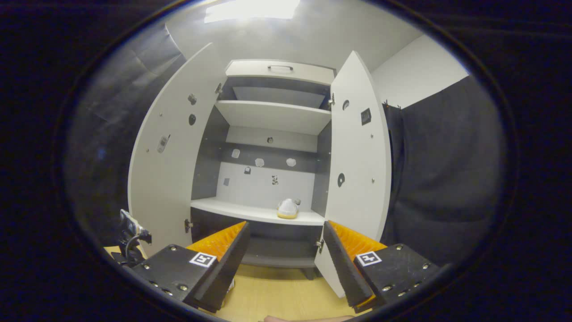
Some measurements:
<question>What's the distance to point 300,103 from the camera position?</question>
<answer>About 740 mm.</answer>
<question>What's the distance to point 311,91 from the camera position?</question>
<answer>About 602 mm.</answer>
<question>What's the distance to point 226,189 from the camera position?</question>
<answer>About 710 mm.</answer>
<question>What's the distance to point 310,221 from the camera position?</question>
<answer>About 435 mm.</answer>
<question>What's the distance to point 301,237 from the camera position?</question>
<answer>About 628 mm.</answer>
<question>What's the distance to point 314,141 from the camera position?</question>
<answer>About 785 mm.</answer>
